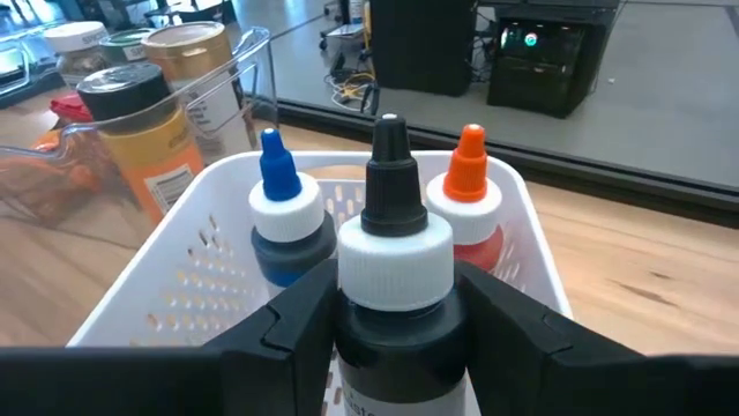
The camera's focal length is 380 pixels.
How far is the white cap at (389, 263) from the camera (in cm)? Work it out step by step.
Real size ≈ 2.6 cm
Endpoints: (339, 265), (453, 261)
Apparent size = √((453 − 339)² + (265 − 261)²) = 114 px
Distance = focal length × real size / apparent size = 380 × 2.6 / 114 = 8.7 cm
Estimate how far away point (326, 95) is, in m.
2.37
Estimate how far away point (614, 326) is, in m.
0.20
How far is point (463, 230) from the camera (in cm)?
13.1
